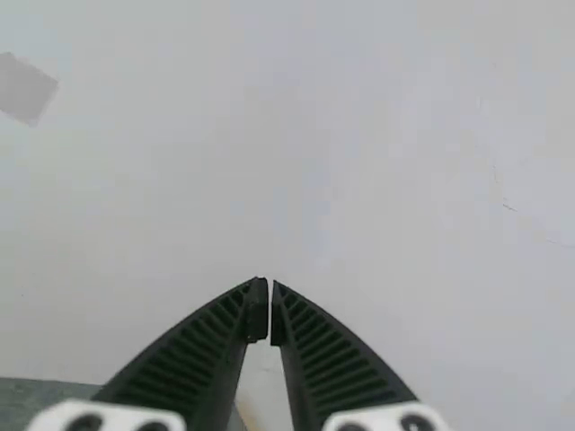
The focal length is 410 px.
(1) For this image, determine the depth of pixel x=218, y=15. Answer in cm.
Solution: The depth is 31 centimetres.
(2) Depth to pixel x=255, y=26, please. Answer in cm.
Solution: Depth: 31 centimetres.
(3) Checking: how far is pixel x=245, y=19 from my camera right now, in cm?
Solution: The camera is 31 centimetres from pixel x=245, y=19.
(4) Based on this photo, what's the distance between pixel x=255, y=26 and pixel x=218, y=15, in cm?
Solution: That's roughly 3 centimetres.
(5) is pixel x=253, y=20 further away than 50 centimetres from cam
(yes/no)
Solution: no
